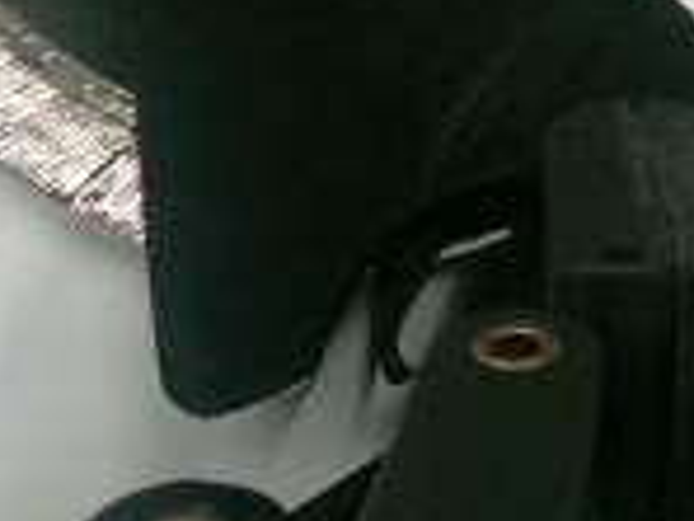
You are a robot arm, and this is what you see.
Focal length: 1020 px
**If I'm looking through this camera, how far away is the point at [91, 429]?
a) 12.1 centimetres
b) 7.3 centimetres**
a)

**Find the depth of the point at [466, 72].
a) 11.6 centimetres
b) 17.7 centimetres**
a)

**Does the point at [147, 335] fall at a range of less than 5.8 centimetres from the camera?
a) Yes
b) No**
b)

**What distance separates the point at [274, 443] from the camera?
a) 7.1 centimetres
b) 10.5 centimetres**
b)

